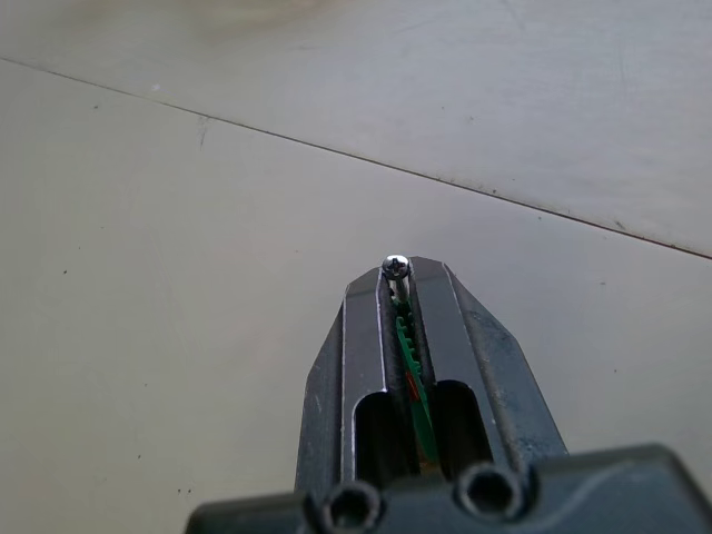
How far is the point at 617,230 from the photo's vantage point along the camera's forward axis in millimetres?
128

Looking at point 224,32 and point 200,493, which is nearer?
point 200,493

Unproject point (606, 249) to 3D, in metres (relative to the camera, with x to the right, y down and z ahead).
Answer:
(0.071, -0.004, 0.125)

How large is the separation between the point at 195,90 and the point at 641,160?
174mm

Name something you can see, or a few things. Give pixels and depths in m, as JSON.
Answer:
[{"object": "small green connector", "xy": [409, 349], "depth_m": 0.076}]

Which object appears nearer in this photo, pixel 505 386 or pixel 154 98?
pixel 505 386

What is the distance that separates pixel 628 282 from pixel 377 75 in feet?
0.398

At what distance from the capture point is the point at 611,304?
0.116m

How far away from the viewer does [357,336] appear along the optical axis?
73 mm

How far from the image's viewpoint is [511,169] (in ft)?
0.473

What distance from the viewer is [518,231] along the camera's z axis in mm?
131

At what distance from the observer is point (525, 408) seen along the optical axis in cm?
5.9

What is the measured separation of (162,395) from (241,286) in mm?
37

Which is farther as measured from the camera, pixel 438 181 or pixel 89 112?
pixel 89 112

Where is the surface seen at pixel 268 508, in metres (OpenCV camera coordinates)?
(-0.010, 0.027, 0.048)

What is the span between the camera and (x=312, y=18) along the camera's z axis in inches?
8.06

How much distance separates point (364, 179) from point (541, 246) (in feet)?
0.200

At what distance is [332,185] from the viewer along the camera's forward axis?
151 mm
